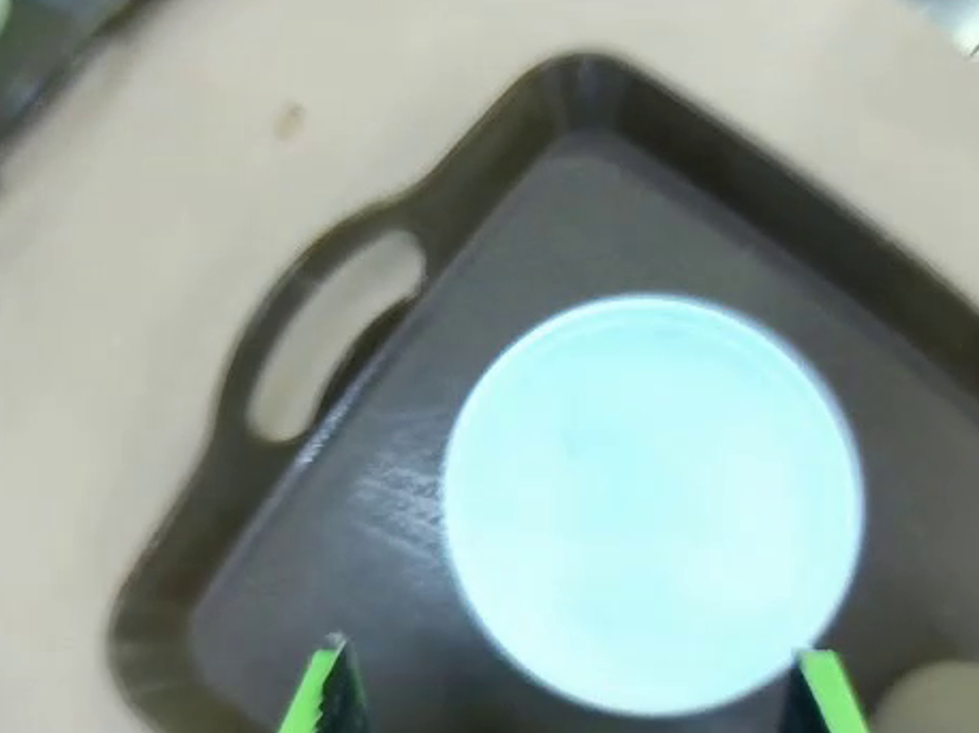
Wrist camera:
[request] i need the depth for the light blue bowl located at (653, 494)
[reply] 20.7 cm or so.
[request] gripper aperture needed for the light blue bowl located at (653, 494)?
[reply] About 11.4 cm across.
